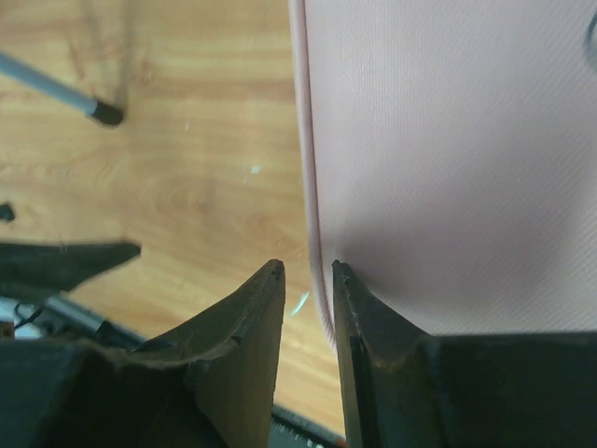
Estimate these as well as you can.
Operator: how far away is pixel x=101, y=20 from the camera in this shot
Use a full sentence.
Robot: From the viewpoint of this photo, pixel x=101, y=20 is 33.0 cm away.
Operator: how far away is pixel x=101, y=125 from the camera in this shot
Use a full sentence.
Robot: From the viewpoint of this photo, pixel x=101, y=125 is 37.5 cm away.
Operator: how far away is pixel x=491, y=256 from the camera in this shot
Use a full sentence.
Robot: From the viewpoint of this photo, pixel x=491, y=256 is 14.7 cm away.
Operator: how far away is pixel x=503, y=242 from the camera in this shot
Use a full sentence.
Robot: From the viewpoint of this photo, pixel x=503, y=242 is 14.3 cm away.
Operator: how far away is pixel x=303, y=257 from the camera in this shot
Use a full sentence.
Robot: From the viewpoint of this photo, pixel x=303, y=257 is 28.9 cm away.
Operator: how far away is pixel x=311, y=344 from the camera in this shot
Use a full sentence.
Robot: From the viewpoint of this photo, pixel x=311, y=344 is 31.2 cm away.
